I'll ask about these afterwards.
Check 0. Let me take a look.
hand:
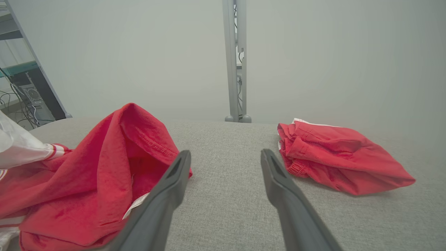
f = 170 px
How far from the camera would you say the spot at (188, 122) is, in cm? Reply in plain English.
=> The z-distance from the camera to the spot at (188, 122) is 45.8 centimetres.
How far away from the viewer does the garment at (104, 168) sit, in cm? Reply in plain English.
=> Looking through the camera, the garment at (104, 168) is about 18.7 centimetres away.
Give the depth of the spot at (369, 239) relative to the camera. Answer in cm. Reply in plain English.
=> In camera coordinates, the spot at (369, 239) has a depth of 16.5 centimetres.
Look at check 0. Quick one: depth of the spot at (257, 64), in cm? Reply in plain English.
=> The estimated depth of the spot at (257, 64) from the camera is 65.7 centimetres.
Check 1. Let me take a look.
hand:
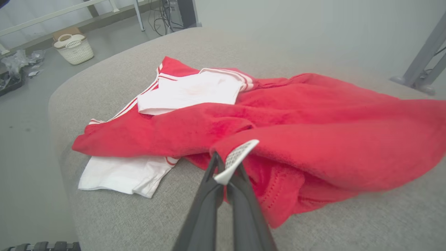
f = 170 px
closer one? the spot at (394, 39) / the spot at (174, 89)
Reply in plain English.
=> Of the spot at (394, 39) and the spot at (174, 89), the lower depth value goes to the spot at (174, 89).
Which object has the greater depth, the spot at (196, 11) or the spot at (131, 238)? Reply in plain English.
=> Between the spot at (196, 11) and the spot at (131, 238), the more distant from the lens is the spot at (196, 11).
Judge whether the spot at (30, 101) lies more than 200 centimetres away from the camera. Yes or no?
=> No.
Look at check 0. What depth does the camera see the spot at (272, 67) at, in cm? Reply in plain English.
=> The spot at (272, 67) is at a depth of 64.9 centimetres.
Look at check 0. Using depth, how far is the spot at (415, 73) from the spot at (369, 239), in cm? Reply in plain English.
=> Going straight from the spot at (415, 73) to the spot at (369, 239) covers 66.7 centimetres.
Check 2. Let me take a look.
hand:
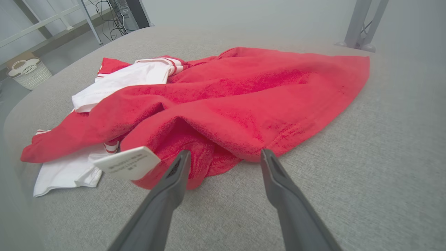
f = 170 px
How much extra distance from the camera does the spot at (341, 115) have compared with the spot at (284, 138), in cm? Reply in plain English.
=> The offset in depth of the spot at (341, 115) relative to the spot at (284, 138) is 3.0 centimetres.
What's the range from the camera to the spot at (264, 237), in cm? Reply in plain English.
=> The spot at (264, 237) lies at roughly 12.1 centimetres from the camera.
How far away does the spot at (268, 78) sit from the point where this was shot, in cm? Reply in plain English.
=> From the viewpoint of this photo, the spot at (268, 78) is 20.2 centimetres away.
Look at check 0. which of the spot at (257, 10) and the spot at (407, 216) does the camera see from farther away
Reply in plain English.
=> From the camera's viewpoint, the farther of the spot at (257, 10) and the spot at (407, 216) is the spot at (257, 10).
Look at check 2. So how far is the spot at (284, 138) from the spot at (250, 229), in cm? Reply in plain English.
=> From the spot at (284, 138) to the spot at (250, 229) it is 8.0 centimetres.
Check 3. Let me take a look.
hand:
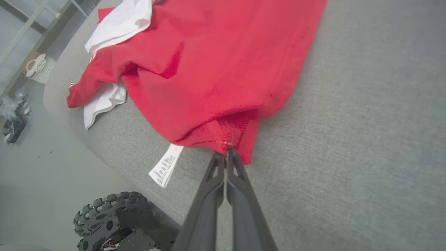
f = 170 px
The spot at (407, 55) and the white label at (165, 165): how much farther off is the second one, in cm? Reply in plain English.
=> Seen from the camera, the white label at (165, 165) lies further off than the spot at (407, 55) by about 6.2 centimetres.
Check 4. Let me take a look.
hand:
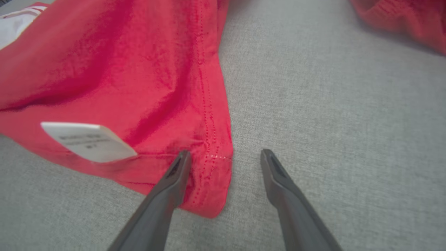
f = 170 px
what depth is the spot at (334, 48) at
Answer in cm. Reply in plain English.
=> The scene depth at the spot at (334, 48) is 14.4 centimetres.
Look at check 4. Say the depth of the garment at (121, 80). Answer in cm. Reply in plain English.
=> From where the picture was taken, the garment at (121, 80) is about 14.3 centimetres away.
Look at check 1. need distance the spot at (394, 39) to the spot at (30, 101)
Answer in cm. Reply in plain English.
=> The segment joining the spot at (394, 39) and the spot at (30, 101) has a length of 180.1 centimetres.
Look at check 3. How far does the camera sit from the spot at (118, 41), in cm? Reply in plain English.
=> The spot at (118, 41) sits 26.1 centimetres from the camera.
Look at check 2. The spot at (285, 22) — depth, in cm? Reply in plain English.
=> The spot at (285, 22) sits 60.6 centimetres from the camera.
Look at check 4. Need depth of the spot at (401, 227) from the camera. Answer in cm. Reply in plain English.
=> From where the picture was taken, the spot at (401, 227) is about 8.3 centimetres away.
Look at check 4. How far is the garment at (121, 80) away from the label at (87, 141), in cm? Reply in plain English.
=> The segment joining the garment at (121, 80) and the label at (87, 141) has a length of 8.7 centimetres.
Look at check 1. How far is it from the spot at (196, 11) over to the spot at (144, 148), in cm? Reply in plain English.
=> The spot at (144, 148) lies at a distance from the spot at (196, 11) of about 105.3 centimetres.
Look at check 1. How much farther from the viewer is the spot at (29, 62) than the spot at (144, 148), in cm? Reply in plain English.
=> The depth of the spot at (29, 62) exceeds that of the spot at (144, 148) by 119.9 centimetres.
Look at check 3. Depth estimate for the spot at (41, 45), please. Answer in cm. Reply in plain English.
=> The spot at (41, 45) has a depth from the camera of 167.6 centimetres.
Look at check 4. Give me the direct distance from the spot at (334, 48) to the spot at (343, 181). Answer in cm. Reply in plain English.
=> The real-world distance between the spot at (334, 48) and the spot at (343, 181) is approximately 10.8 centimetres.
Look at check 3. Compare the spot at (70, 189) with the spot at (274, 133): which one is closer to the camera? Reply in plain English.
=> The spot at (70, 189) and the spot at (274, 133) differ in depth, and the closer of them is the spot at (274, 133).
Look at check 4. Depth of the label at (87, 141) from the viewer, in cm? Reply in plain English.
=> The label at (87, 141) has a depth from the camera of 7.1 centimetres.
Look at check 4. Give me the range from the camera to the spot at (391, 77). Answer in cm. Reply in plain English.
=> The distance from the camera to the spot at (391, 77) is 12.5 centimetres.
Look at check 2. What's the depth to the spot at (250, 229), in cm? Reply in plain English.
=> Along the camera's viewing axis, the spot at (250, 229) is 12.6 centimetres out.
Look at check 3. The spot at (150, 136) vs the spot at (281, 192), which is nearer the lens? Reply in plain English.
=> Checking the spot at (150, 136) against the spot at (281, 192), the one with less depth is the spot at (281, 192).
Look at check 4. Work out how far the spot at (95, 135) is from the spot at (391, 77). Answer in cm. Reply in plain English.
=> Measured point to point, the spot at (95, 135) and the spot at (391, 77) are 18.7 centimetres apart.
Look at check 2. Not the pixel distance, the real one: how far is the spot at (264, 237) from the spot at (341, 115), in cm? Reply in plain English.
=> The distance from the spot at (264, 237) to the spot at (341, 115) is 14.7 centimetres.
